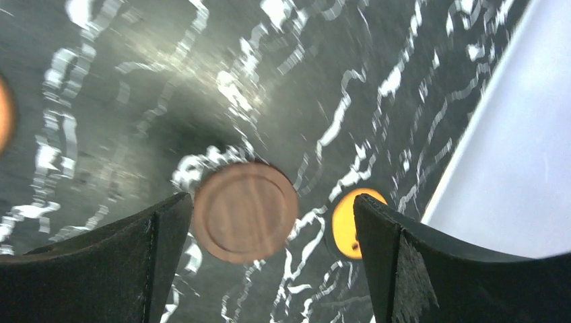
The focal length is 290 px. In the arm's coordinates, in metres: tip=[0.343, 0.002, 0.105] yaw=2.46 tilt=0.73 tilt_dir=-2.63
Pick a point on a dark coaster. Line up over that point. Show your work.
Dark coaster: at (246, 204)
Going straight down, the gripper lands at: (239, 165)
Offset right in the image ≈ 0.004 m
Offset up in the image ≈ -0.034 m
Image right, in the arm's axes = (cos(yaw), sin(yaw)) = (cos(2.46), sin(2.46)) = (-0.777, 0.630)
Image up, in the arm's axes = (-sin(yaw), cos(yaw)) = (-0.630, -0.777)
Move = offset right · image right + offset up · image up = 0.004 · (-0.777, 0.630) + (-0.034) · (-0.630, -0.777) = (0.018, 0.029) m
New position = tip + move = (0.343, 0.002) + (0.018, 0.029) = (0.361, 0.031) m
Length of the move = √(0.018² + 0.029²) = 0.034 m
Lined up already (within 0.02 m)? 0.034 ≥ 0.02, so no
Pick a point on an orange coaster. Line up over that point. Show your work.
Orange coaster: at (343, 217)
Going straight down, the gripper lands at: (239, 165)
Offset right in the image ≈ 0.100 m
Offset up in the image ≈ -0.059 m
Image right, in the arm's axes = (cos(yaw), sin(yaw)) = (cos(2.46), sin(2.46)) = (-0.777, 0.630)
Image up, in the arm's axes = (-sin(yaw), cos(yaw)) = (-0.630, -0.777)
Move = offset right · image right + offset up · image up = 0.100 · (-0.777, 0.630) + (-0.059) · (-0.630, -0.777) = (-0.041, 0.109) m
New position = tip + move = (0.343, 0.002) + (-0.041, 0.109) = (0.302, 0.111) m
Length of the move = √((-0.041)² + 0.109²) = 0.116 m
Lined up already (within 0.02 m)? 0.116 ≥ 0.02, so no
